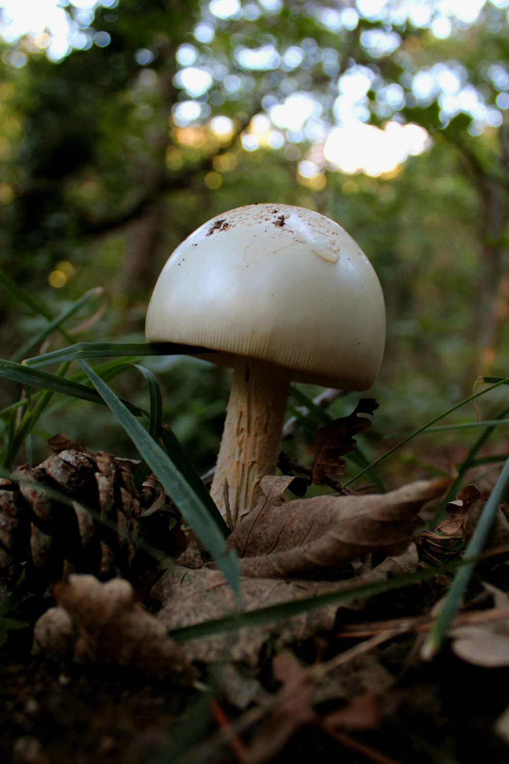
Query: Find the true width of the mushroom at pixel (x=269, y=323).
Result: 7.6 cm
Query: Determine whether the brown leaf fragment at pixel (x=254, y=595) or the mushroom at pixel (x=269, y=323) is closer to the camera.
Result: The brown leaf fragment
